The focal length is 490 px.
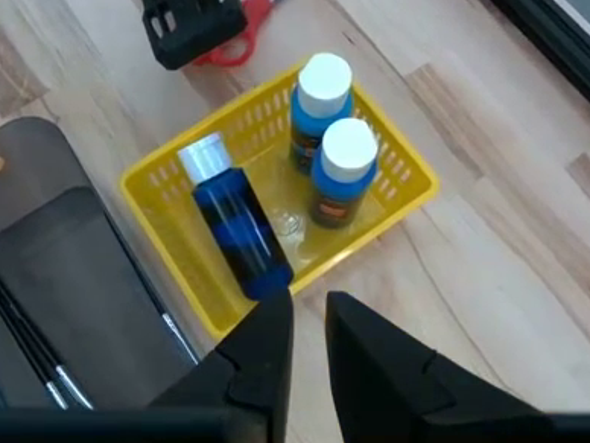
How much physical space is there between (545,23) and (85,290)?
37.3cm

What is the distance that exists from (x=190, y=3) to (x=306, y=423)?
0.255 meters

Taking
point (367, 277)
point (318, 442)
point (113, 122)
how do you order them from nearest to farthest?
point (318, 442), point (367, 277), point (113, 122)

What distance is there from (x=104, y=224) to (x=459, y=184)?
245 millimetres

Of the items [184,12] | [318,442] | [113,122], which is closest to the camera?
[184,12]

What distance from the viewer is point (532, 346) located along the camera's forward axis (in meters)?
0.316

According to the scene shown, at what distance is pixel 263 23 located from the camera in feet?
1.245

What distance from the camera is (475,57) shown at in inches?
14.71

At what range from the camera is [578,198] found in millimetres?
343

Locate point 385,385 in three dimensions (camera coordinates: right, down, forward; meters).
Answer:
(0.012, 0.023, 0.069)

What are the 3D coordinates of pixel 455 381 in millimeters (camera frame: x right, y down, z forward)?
(21, 21, 66)

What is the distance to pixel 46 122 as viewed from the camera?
0.865 ft

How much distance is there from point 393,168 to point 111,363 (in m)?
0.215

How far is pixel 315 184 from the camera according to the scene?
0.275 metres

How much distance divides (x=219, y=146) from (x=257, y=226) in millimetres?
50

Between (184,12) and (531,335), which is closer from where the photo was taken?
(184,12)

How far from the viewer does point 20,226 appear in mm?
330

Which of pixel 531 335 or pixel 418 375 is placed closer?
pixel 418 375

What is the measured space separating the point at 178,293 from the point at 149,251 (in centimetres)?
3.5

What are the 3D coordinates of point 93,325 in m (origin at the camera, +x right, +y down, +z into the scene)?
(-0.131, 0.067, 0.312)

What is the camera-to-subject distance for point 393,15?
15.07 inches

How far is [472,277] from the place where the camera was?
0.327 metres

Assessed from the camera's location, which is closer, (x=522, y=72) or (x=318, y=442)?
(x=318, y=442)
